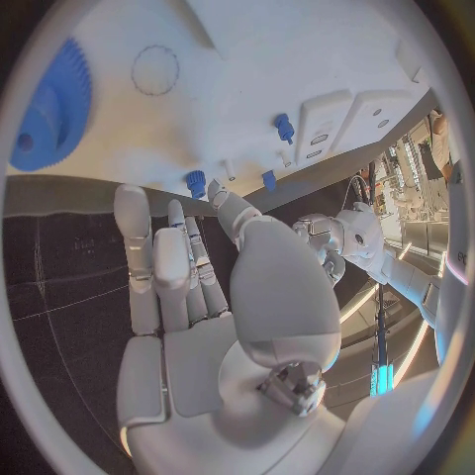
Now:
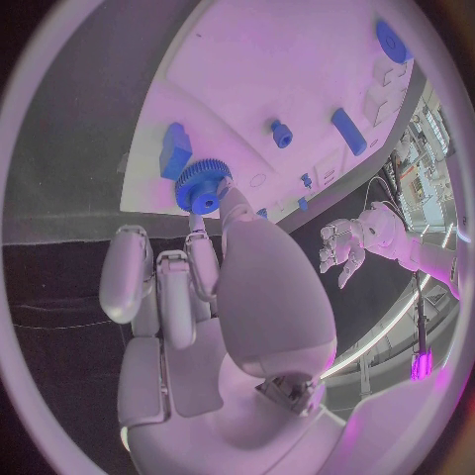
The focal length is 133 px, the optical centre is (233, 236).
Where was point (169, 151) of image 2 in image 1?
moved
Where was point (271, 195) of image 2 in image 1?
[211, 142]
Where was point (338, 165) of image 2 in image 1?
[335, 132]
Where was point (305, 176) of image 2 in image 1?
[283, 120]
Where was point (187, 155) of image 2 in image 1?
moved
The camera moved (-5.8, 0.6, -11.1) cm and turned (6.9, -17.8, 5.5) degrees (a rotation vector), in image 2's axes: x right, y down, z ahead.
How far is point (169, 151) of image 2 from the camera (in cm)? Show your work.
Match in image 1: it moved, so can't triangulate
Depth ≈ 6.7 cm
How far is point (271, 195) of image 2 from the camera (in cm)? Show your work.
Match in image 1: (211, 142)
Lens distortion: too large to triangulate
Depth ≈ 22.6 cm
